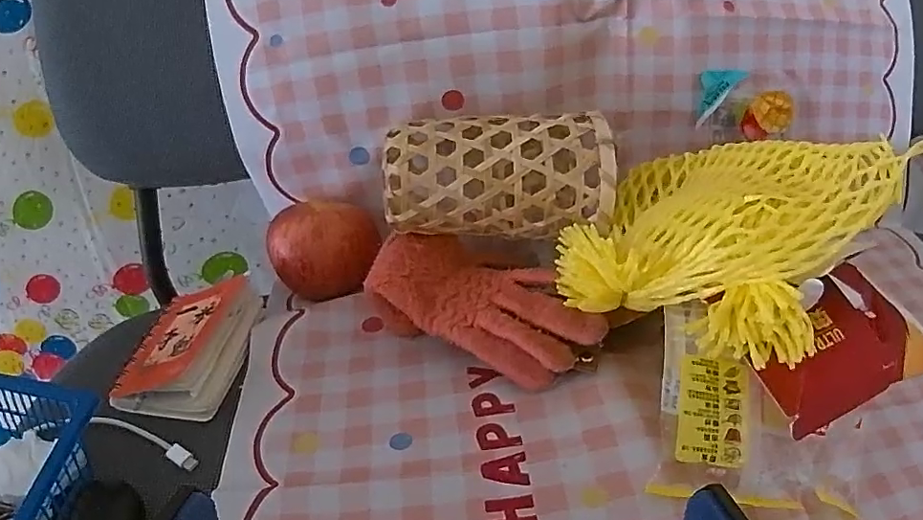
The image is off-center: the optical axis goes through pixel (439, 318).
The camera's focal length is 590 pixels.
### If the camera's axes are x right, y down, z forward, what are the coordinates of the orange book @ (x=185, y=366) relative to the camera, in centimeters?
(-15.0, 2.0, 31.5)

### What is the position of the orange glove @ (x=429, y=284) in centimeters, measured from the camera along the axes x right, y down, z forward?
(-1.1, -2.7, 34.9)

